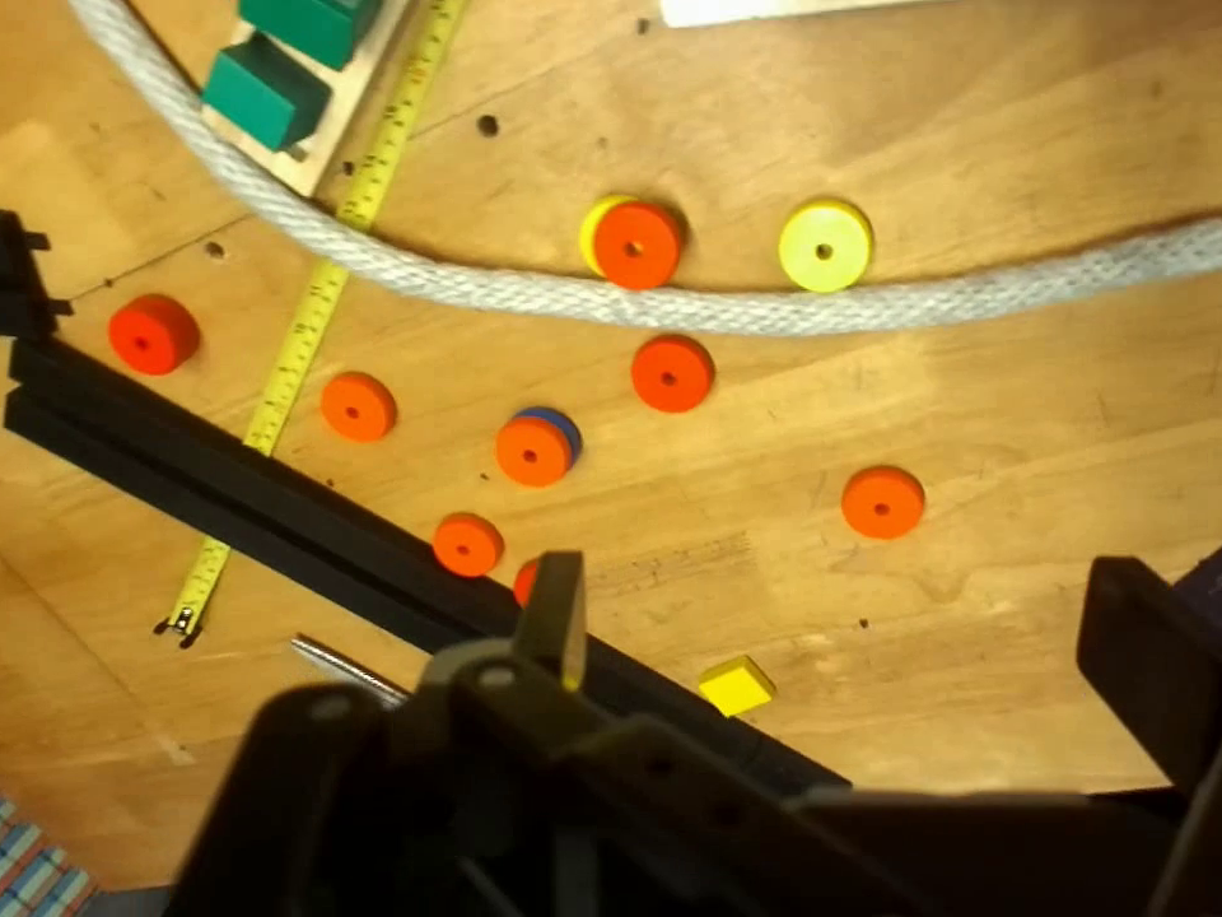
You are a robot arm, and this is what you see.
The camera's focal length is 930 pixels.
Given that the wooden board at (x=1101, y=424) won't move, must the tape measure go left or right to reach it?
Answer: Right.
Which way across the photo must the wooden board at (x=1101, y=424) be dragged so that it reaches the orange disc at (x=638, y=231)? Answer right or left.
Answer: Left.
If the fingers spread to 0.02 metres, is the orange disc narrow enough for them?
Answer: No.
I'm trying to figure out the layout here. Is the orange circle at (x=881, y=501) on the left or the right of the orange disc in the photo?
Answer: Right.
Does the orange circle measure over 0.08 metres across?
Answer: No.
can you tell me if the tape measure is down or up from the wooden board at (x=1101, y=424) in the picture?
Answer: Up.
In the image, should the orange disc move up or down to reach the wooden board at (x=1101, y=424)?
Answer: Down.
